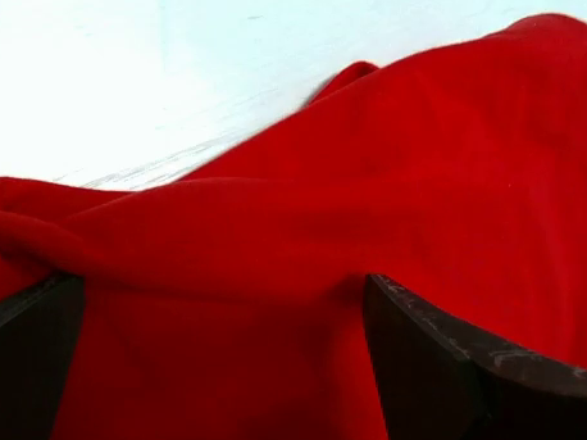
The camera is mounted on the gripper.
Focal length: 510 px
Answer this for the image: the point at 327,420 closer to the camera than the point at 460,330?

No.

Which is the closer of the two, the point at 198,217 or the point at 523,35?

The point at 198,217.

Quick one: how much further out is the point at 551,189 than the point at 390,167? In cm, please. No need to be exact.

3 centimetres.

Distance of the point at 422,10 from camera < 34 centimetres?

Yes.

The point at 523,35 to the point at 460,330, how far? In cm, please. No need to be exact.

14 centimetres.

